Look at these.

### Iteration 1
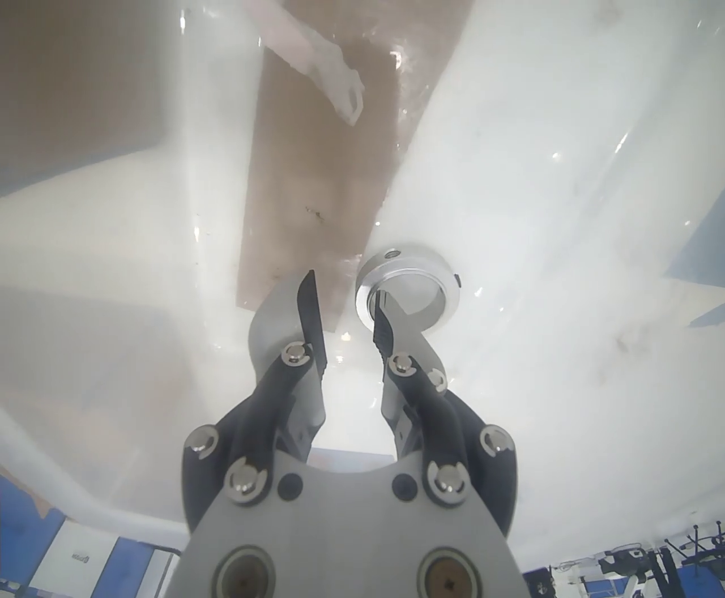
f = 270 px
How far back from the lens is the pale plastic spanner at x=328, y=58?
About 8.9cm
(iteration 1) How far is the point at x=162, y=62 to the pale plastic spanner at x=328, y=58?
About 5.8cm
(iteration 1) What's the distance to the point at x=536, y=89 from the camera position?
About 8.9cm

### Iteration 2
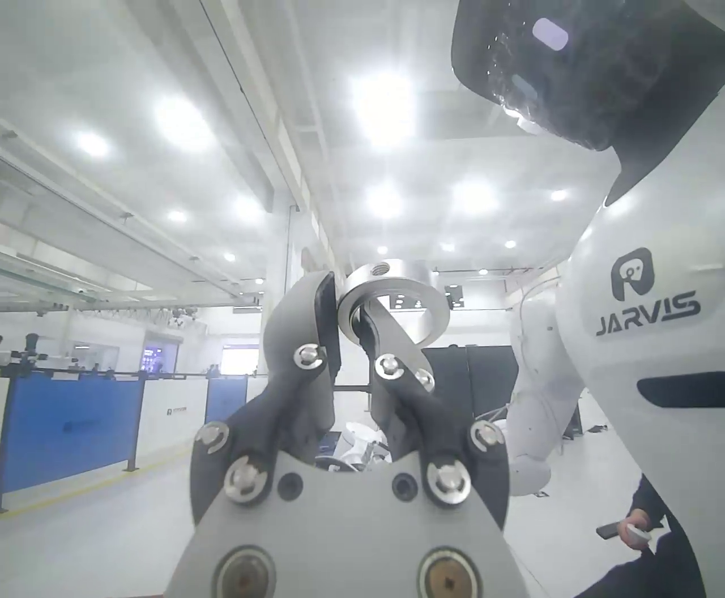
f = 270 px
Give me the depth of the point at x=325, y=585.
About 4.6cm
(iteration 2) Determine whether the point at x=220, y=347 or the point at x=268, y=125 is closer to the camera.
The point at x=268, y=125
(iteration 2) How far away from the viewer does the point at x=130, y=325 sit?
About 618.6cm

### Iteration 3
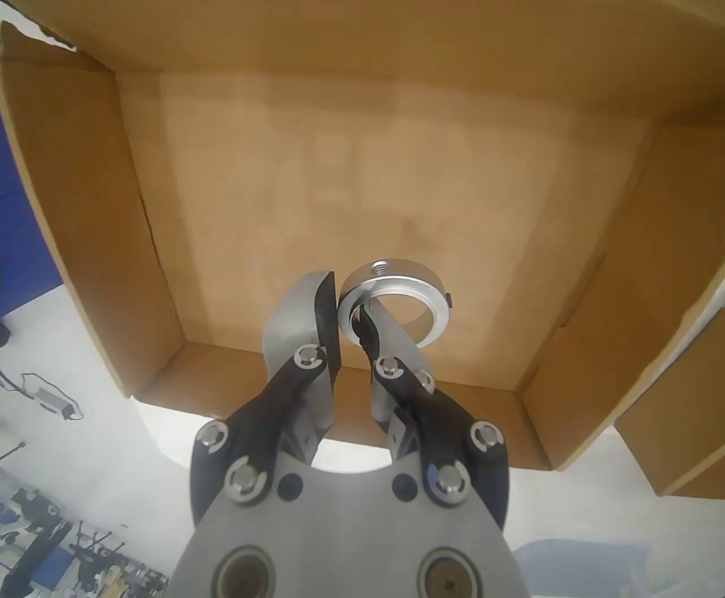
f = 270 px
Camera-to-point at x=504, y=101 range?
About 13.1cm

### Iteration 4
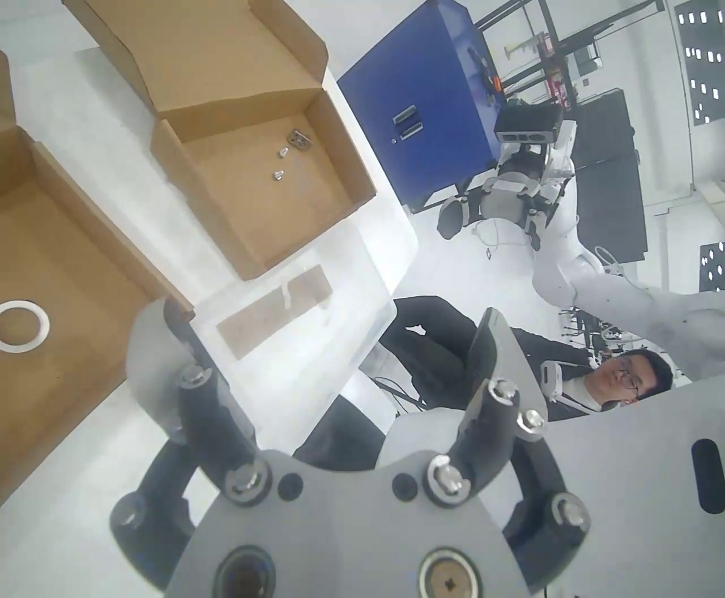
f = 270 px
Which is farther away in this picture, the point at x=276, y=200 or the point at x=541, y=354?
The point at x=541, y=354
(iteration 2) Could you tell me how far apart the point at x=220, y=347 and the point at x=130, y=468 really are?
About 390.6cm
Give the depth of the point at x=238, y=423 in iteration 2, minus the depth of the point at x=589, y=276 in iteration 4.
-45.7cm
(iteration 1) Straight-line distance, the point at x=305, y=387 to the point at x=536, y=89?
About 13.0cm
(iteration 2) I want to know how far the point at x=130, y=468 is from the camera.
About 307.1cm
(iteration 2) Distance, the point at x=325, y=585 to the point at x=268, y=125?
About 507.3cm
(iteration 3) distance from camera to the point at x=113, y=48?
About 12.1cm
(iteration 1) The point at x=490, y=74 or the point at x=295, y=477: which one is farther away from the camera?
The point at x=490, y=74
